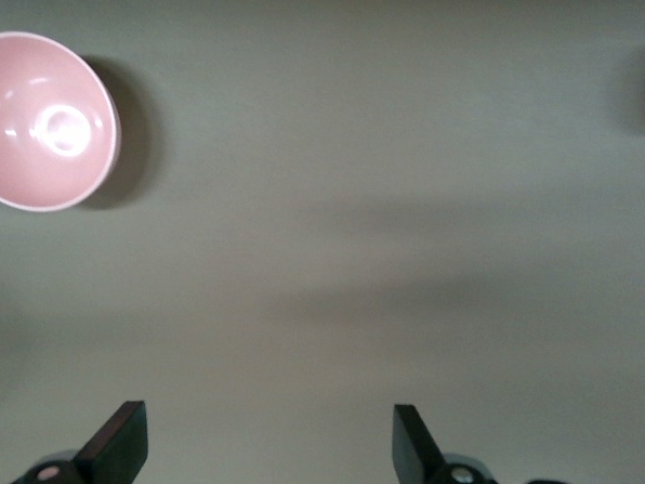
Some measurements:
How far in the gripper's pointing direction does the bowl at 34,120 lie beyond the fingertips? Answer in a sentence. For the fingertips to be even with the bowl at 34,120, the arm must advance 22.8 cm.
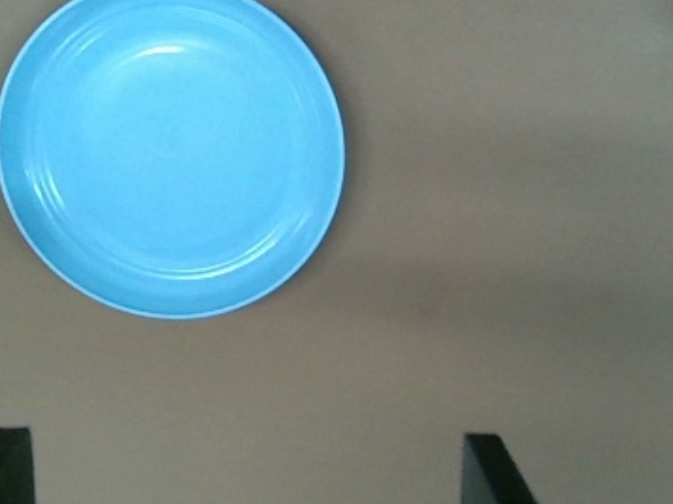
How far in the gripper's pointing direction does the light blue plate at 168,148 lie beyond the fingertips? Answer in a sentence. For the fingertips to be even with the light blue plate at 168,148, the arm must advance 27.8 cm.
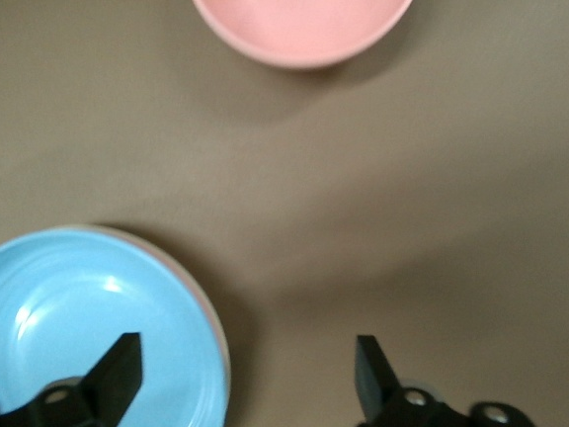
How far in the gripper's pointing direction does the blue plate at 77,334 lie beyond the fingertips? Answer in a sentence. For the fingertips to be even with the blue plate at 77,334, the arm must advance 10.5 cm.
